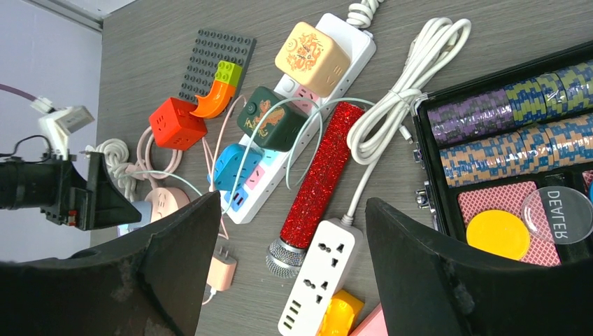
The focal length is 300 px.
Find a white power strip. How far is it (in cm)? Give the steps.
Position in the image: (336, 241)
Endpoints: (299, 272), (339, 289)
Size in the image = sqrt((339 - 299)^2 + (289 - 272)^2) = 43 px
Actual size ≈ 5.3 cm
Distance = focal length * actual size / size in the image = 300 * 5.3 / 43 = 37.0 cm
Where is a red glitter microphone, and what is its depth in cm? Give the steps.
Position in the image: (287, 250)
Endpoints: (276, 275), (351, 105)
Size in the image = sqrt((351 - 276)^2 + (275 - 105)^2) = 186 px
Actual size ≈ 22.3 cm
Distance = focal length * actual size / size in the image = 300 * 22.3 / 186 = 36.0 cm
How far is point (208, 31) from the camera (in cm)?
51.2
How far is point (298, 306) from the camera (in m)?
0.371
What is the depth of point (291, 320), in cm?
37.5
